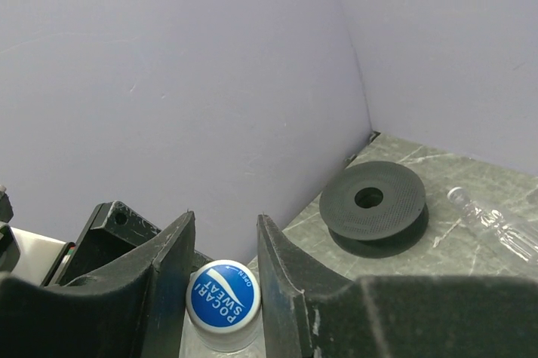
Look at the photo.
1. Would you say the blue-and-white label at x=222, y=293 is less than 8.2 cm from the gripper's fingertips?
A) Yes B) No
A
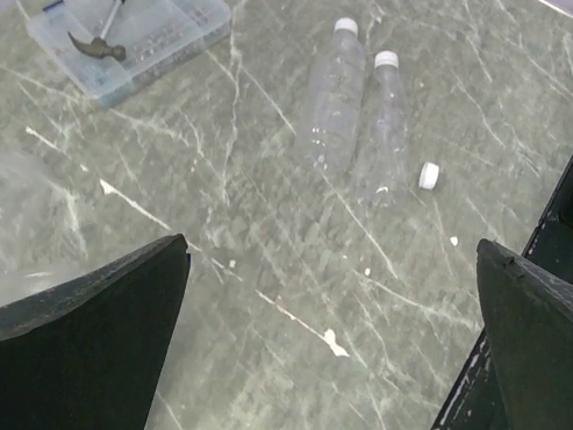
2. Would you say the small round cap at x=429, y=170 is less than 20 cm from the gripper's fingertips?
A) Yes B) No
B
